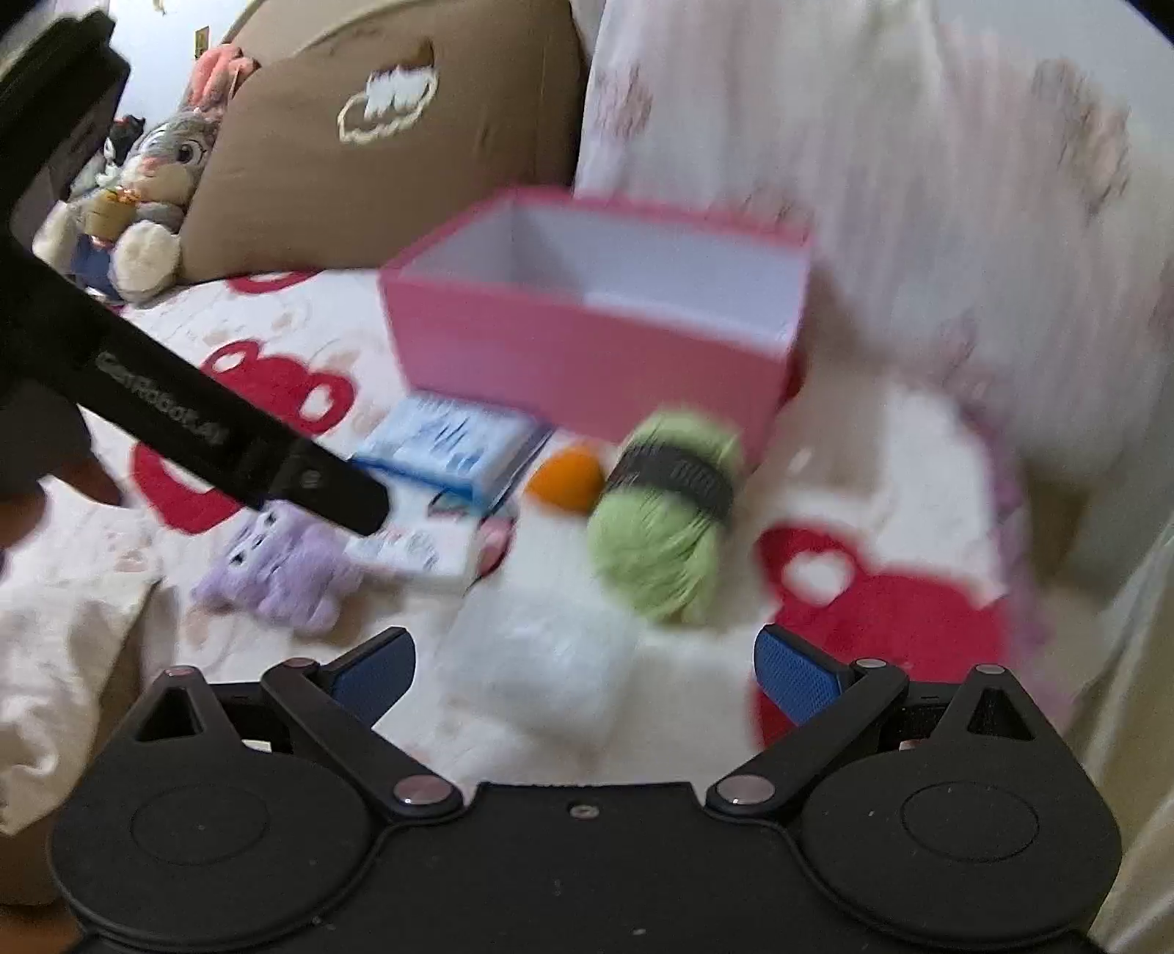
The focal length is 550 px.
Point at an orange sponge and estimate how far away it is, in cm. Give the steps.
Position in the image: (566, 481)
Edges: (549, 511), (590, 445)
Size in pixels = √((590 − 549)² + (511 − 445)²) = 78 px
Actual size ≈ 4.9 cm
Depth = focal length × actual size / size in pixels = 550 × 4.9 / 78 = 34.6 cm
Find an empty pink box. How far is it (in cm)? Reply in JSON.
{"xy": [587, 346], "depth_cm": 32.7}
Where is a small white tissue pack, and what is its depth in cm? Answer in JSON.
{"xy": [425, 551], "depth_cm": 29.8}
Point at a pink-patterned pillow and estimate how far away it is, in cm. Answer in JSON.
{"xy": [844, 169], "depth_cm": 36.1}
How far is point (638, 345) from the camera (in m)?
0.32
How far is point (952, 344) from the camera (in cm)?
39.3
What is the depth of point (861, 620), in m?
0.28
